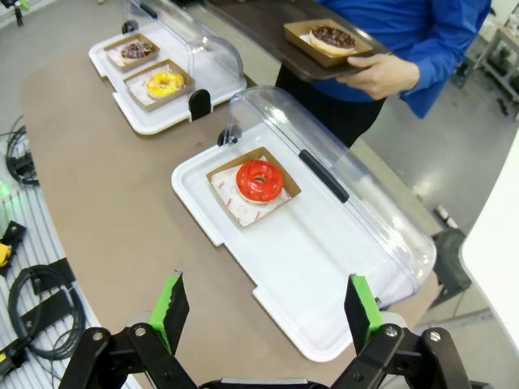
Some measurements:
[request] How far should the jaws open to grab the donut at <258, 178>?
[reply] 91mm.
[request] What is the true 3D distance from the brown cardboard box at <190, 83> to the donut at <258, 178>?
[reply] 300mm.
